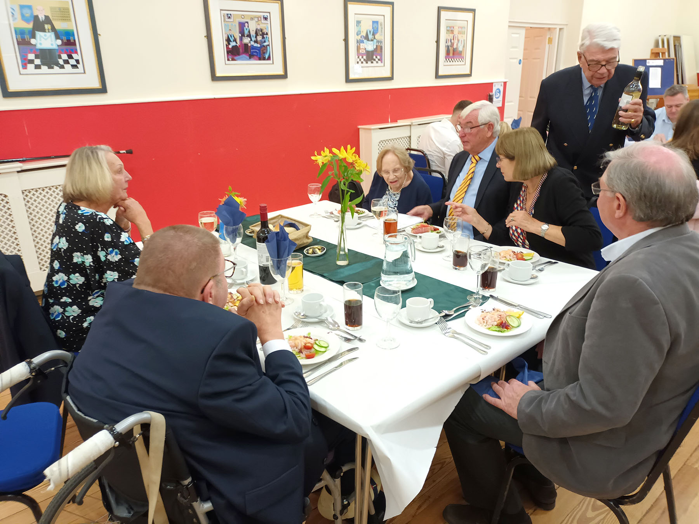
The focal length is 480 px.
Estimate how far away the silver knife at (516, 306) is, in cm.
176.0
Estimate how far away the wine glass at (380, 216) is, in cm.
276.2
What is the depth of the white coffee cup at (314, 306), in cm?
174.0
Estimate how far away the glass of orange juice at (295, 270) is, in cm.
196.5
